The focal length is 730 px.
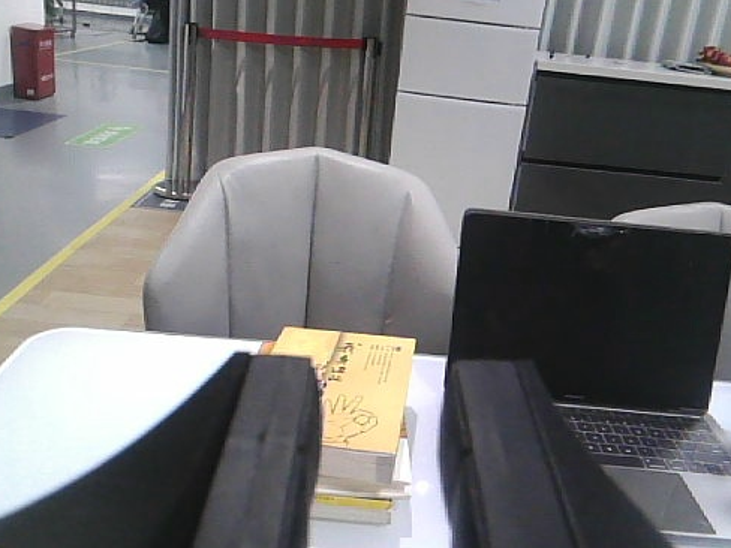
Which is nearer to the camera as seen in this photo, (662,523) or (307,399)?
(307,399)

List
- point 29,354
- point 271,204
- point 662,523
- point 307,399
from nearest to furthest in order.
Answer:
point 307,399
point 662,523
point 29,354
point 271,204

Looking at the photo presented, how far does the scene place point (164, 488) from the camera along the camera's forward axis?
80mm

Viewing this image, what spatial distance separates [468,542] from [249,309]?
1.085 meters

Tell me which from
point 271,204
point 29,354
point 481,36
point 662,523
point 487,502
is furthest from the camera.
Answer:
point 481,36

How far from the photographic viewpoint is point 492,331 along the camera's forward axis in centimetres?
81.3

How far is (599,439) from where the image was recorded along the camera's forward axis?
76.0 cm

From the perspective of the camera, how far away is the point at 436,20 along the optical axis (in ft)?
10.228

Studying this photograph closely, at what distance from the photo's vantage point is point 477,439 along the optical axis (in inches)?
3.68

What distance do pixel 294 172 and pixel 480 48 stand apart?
2228 mm

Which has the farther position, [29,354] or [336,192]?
[336,192]

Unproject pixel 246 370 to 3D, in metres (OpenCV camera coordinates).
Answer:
(-0.018, 0.014, 0.111)

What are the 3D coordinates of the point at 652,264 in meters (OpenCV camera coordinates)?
(0.314, -0.011, 0.797)

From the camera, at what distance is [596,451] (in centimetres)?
73.8

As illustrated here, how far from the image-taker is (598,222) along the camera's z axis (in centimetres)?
79.1

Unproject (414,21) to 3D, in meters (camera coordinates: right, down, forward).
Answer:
(0.210, -1.091, 3.131)

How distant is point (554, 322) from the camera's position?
811mm

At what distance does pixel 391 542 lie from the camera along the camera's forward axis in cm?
61.4

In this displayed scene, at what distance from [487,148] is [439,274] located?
2304mm

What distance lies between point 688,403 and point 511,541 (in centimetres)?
84.0

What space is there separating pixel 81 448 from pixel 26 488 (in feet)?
0.209

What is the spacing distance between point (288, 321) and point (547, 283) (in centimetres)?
49.3

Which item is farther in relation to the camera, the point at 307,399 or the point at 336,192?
the point at 336,192
